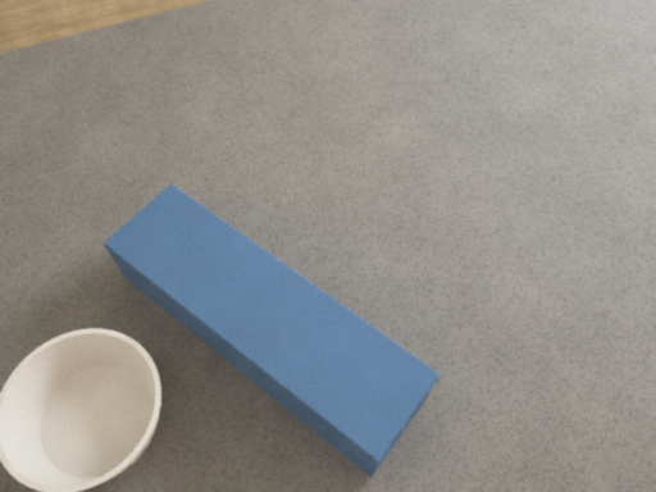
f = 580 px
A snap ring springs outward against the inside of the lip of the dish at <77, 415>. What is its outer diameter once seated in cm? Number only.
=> 10.0
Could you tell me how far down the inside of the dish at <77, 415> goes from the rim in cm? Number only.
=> 3.6
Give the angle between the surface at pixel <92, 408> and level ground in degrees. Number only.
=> 0
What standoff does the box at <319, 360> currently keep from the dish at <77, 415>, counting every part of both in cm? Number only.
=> 3.5
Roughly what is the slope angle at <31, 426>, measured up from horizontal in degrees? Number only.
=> 72
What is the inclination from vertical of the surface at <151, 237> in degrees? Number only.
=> 90
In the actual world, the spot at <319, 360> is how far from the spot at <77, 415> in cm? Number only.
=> 18.3
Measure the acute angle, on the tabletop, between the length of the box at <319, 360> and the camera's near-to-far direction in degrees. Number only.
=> 52
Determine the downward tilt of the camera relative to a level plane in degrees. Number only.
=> 60
